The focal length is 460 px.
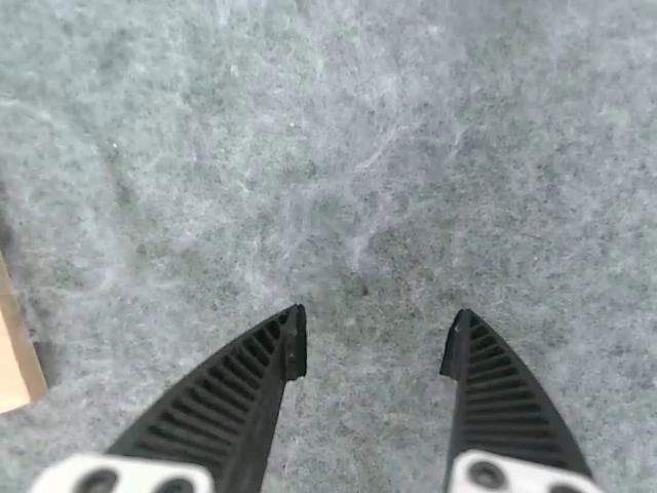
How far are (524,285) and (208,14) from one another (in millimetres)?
135

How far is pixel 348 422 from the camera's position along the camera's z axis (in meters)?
0.15

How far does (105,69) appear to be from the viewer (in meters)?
0.15

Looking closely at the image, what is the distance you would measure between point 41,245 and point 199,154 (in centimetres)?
5.7

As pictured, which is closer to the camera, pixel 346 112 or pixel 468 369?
pixel 468 369

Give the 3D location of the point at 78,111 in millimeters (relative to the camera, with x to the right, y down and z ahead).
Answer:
(-77, -41, 148)

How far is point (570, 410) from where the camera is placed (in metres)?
0.16

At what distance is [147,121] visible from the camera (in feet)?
0.49

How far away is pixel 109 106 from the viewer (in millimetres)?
149

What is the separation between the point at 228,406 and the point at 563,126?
13.6 centimetres

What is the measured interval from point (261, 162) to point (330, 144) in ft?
0.08

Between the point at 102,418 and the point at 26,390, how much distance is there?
24 mm

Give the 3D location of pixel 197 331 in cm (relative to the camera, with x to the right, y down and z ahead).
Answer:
(-4.1, 2.9, 15.1)

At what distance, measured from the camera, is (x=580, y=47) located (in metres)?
0.15

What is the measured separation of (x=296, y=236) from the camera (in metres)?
0.15

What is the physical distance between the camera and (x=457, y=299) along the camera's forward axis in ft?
0.51

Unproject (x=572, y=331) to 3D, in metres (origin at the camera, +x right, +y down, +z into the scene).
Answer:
(0.083, 0.030, 0.157)

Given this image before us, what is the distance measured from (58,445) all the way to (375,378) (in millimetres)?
104

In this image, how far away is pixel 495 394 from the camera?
9.6cm

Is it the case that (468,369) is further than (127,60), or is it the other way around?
(127,60)

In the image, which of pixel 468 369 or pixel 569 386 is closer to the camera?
pixel 468 369
